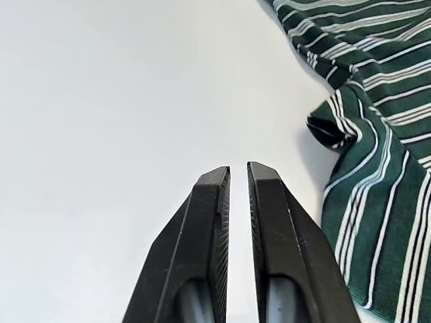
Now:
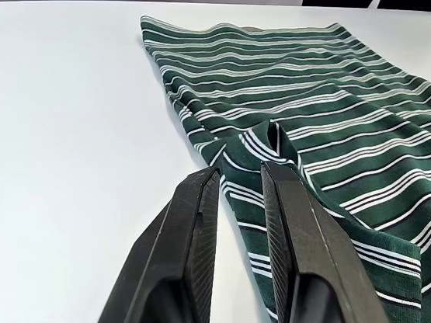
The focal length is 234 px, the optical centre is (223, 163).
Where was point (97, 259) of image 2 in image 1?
hidden
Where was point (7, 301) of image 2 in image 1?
hidden
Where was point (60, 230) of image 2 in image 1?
hidden
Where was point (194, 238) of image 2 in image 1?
on the gripper
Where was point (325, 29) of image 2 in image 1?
out of view
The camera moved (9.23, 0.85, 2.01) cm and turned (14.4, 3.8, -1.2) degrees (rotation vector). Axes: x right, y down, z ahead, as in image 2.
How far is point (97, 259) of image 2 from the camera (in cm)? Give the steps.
Same point in image 1: hidden, so can't triangulate
Estimated depth ≈ 14.2 cm
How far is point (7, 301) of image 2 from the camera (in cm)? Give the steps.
Same point in image 1: hidden, so can't triangulate
Estimated depth ≈ 12.2 cm
